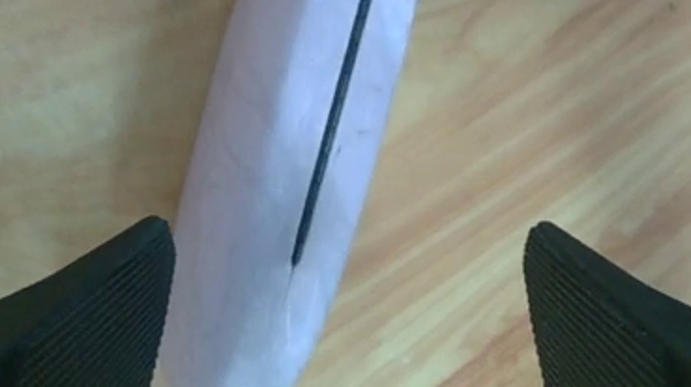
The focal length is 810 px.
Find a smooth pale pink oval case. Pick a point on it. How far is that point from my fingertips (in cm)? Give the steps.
Where the fingertips would meet: at (343, 238), depth ~ 14.9 cm
Smooth pale pink oval case: at (324, 6), depth ~ 18.2 cm
Ahead = object depth - fingertip depth = 18.2 - 14.9 = 3.3 cm
Right of the fingertips ~ -0.4 cm
Down from the fingertips ~ -4.8 cm
Total distance = sqrt(ahead**2 + right**2 + down**2) = sqrt(3.3**2 + (-0.4)**2 + (-4.8)**2) = 5.8 cm
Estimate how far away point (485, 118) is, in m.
0.289
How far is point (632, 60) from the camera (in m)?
0.331
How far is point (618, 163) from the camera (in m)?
0.330
